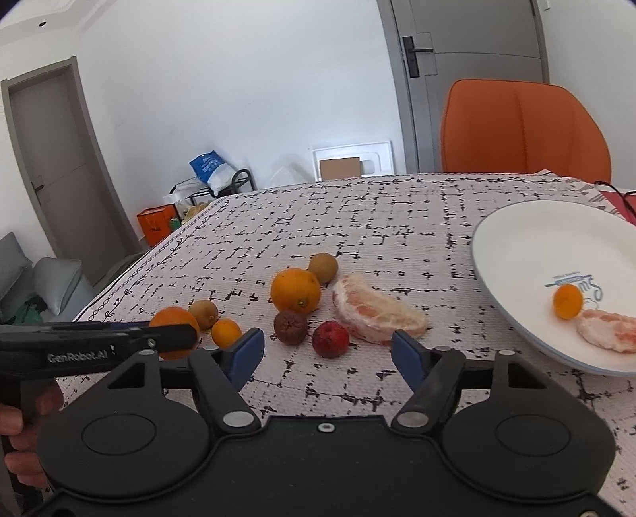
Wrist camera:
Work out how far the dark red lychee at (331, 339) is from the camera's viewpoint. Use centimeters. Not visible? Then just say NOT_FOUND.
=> 19.2
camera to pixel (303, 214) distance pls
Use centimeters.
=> 40.0
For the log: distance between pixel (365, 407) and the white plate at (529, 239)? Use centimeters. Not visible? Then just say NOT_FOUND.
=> 20.6
